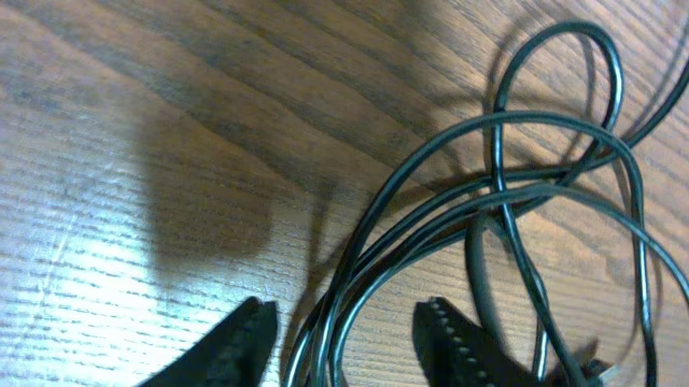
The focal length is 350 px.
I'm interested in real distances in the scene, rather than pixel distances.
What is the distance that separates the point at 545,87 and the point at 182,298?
0.157 m

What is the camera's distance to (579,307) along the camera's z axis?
0.174m

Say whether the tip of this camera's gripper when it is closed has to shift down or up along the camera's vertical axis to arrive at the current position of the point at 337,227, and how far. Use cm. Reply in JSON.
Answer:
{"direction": "up", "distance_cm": 2.2}

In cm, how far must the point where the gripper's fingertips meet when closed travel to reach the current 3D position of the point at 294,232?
3.4

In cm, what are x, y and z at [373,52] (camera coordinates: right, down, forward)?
(0.8, -4.7, 11.5)

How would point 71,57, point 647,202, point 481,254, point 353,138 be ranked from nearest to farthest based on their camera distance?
1. point 71,57
2. point 353,138
3. point 481,254
4. point 647,202

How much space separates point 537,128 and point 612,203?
0.064 meters

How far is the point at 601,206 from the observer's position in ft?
0.526

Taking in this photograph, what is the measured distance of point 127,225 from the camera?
9.9 centimetres

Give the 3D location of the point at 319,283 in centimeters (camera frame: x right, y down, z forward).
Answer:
(-1.0, 3.1, 12.3)

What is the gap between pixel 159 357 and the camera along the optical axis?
0.109 metres

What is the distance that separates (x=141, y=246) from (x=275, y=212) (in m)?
0.040

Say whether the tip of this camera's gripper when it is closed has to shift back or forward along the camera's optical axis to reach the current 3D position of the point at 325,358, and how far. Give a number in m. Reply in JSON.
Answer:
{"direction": "forward", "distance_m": 0.024}

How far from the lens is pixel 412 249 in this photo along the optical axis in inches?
5.02

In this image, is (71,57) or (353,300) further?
(353,300)

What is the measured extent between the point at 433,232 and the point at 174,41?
0.103 m

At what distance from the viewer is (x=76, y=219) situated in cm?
9.5

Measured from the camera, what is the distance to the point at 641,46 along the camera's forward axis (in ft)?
0.518

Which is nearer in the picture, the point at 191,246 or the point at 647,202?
the point at 191,246

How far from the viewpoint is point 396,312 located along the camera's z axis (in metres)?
0.136

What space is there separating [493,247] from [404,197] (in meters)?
0.050

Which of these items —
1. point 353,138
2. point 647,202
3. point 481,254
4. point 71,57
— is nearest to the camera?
point 71,57

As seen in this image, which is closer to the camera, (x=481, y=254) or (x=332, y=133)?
(x=332, y=133)

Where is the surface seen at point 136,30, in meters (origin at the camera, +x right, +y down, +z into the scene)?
(-0.056, -0.044, 0.092)

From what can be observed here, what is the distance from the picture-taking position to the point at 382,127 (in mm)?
121

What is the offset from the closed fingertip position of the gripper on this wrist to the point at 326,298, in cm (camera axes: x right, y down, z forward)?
(-0.6, 0.2, 2.5)

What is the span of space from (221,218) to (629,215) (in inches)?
7.62
